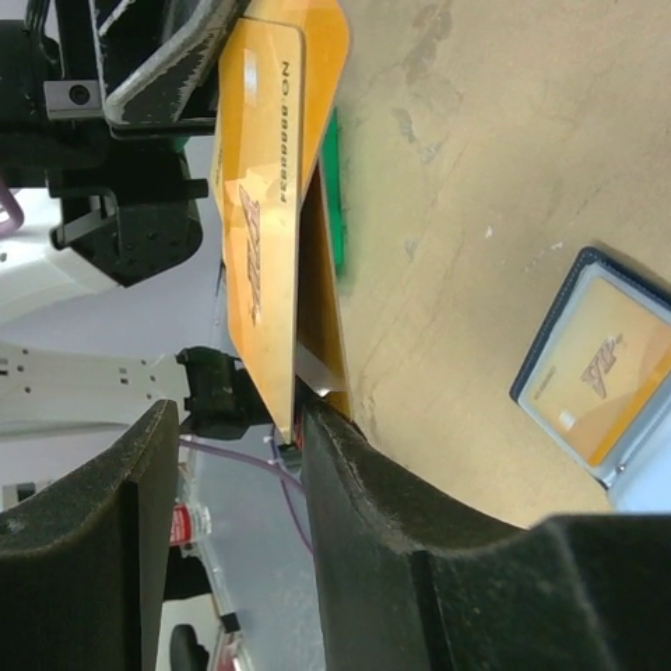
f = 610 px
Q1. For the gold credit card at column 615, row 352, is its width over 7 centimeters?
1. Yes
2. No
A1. 2.

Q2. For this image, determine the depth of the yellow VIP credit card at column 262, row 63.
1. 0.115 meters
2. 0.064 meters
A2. 1.

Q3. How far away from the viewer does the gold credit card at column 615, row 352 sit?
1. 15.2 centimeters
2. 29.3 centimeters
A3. 2.

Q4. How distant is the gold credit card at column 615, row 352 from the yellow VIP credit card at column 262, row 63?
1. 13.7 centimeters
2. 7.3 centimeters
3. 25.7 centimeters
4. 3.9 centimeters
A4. 3.

